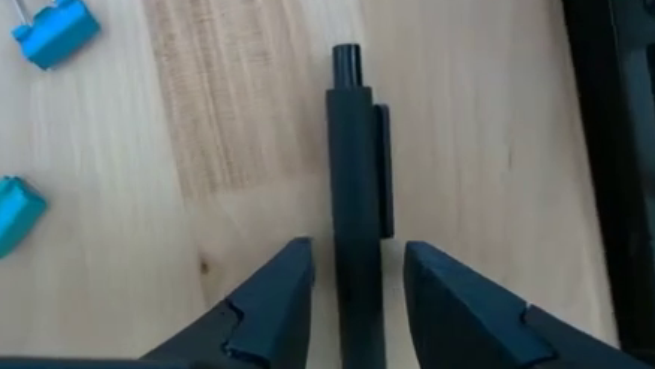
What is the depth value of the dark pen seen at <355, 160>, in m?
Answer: 0.091 metres
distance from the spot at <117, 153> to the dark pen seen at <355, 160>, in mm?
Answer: 48 millimetres
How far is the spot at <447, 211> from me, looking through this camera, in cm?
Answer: 9.7 centimetres
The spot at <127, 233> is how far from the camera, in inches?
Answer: 3.7 inches
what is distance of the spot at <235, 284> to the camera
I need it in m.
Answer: 0.093 metres
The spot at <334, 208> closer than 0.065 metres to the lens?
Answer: nope
